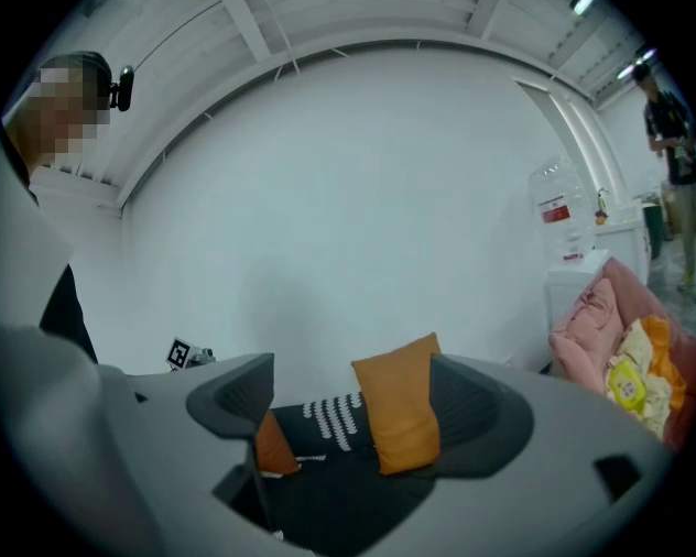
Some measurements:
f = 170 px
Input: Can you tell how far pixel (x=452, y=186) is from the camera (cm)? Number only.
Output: 64.5
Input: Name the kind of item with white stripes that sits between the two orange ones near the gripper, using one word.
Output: Pillow
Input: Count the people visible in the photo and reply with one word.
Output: Two
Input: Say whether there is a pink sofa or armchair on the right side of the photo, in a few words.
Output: Yes, there is.
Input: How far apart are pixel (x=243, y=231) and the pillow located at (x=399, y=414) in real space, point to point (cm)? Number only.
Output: 107.0
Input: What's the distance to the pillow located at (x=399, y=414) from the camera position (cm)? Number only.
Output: 52.0
